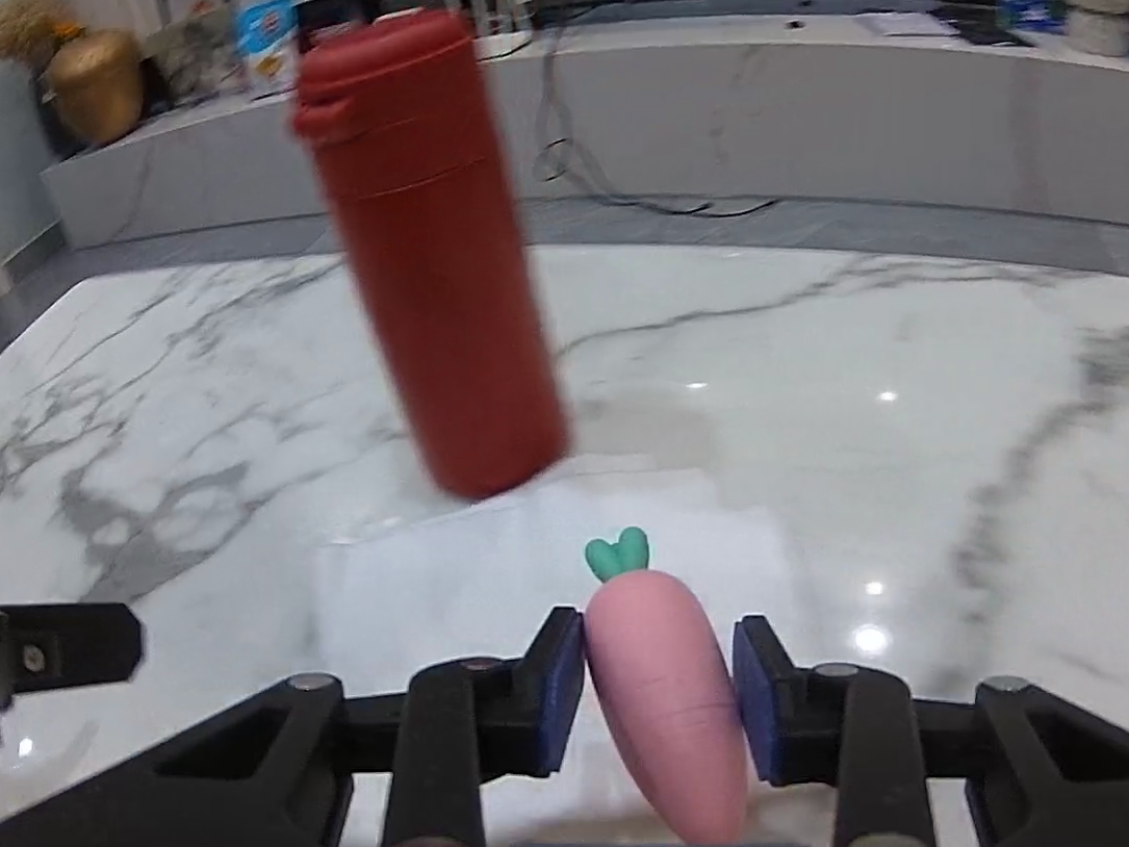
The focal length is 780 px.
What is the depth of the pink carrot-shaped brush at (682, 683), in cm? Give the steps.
Actual size ≈ 2.3 cm
Opposite edges: (603, 713), (727, 668)
Size in pixels = √((727 - 603)² + (713 - 668)²) = 132 px
Depth = focal length · actual size / size in pixels = 780 · 2.3 / 132 = 13.6 cm
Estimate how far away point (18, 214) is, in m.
1.818
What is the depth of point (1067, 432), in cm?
28.8
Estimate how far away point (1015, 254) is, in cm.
116.7
